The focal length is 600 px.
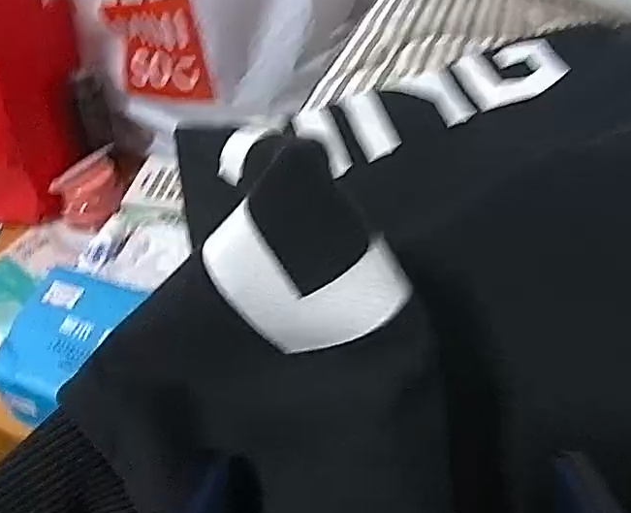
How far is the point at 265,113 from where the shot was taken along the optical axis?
416 mm

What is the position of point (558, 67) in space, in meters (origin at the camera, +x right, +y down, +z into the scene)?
(0.118, -0.097, 0.268)

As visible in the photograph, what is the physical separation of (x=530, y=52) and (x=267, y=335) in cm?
23.2

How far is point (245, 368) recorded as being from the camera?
0.12m

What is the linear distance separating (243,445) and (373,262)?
4.6 centimetres

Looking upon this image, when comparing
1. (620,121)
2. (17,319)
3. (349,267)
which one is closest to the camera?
(349,267)

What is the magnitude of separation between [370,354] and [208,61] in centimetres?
32.9

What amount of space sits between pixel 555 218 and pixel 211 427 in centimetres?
11.4

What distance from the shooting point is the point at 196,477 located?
0.10 m

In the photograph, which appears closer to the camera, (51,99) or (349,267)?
(349,267)

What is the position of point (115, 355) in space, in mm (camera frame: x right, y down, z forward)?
(-45, 21, 126)

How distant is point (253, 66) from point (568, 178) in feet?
0.93

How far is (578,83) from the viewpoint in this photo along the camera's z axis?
0.25 m

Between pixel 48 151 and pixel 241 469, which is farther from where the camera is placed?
pixel 48 151

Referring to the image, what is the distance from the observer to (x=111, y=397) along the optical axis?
0.12 m

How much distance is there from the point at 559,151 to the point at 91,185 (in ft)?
1.16

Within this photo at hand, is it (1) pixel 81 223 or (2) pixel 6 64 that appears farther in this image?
(1) pixel 81 223

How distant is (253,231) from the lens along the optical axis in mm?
109

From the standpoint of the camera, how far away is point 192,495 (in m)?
0.10

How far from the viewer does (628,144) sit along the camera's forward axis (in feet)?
0.61

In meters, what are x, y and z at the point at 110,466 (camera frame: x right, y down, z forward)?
(-0.046, 0.045, 0.120)

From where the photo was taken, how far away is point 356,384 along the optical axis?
11.0 centimetres

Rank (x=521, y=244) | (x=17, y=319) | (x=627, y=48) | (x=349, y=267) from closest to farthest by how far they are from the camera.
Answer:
(x=349, y=267) → (x=521, y=244) → (x=627, y=48) → (x=17, y=319)
